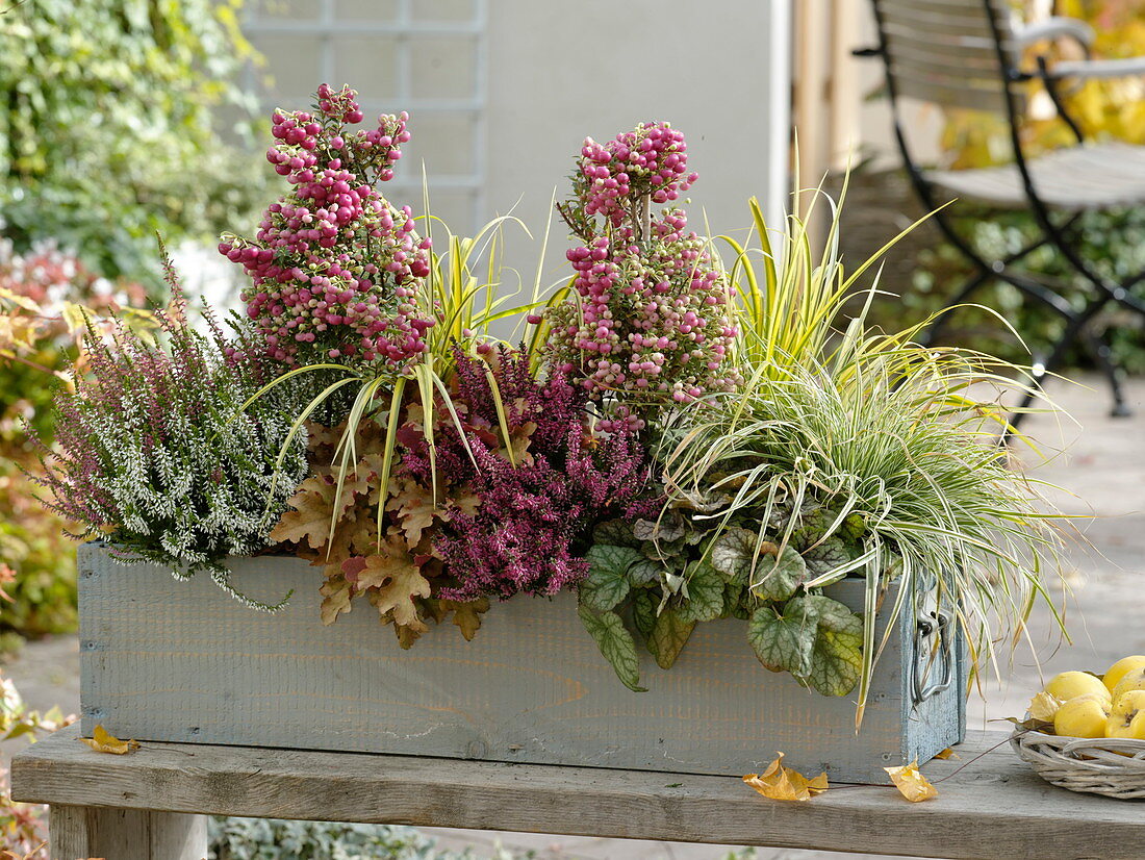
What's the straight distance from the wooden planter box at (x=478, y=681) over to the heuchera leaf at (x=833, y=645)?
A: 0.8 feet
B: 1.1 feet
B

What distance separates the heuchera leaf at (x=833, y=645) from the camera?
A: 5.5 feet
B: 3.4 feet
A

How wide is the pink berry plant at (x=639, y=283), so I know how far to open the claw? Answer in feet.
0.6 feet

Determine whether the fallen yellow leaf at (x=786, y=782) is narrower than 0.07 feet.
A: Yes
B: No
B

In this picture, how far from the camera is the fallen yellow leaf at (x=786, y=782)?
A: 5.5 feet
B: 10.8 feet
A

